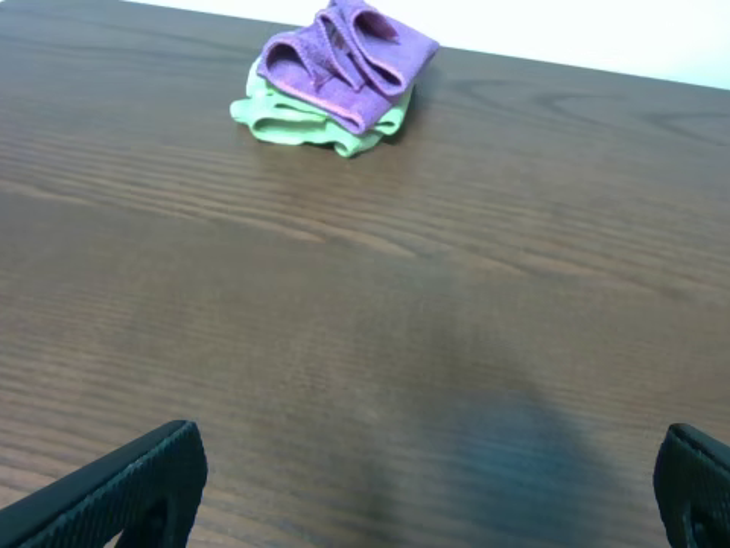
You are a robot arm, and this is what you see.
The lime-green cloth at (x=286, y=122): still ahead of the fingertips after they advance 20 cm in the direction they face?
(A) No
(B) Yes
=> B
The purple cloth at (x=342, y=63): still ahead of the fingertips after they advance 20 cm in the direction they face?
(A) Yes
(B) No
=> A
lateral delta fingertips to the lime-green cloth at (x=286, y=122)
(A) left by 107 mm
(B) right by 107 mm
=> A
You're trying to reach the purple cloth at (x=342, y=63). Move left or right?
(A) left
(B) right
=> A
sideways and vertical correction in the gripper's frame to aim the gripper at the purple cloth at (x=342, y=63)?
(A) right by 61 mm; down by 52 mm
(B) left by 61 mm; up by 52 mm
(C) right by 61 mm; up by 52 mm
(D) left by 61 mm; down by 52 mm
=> B
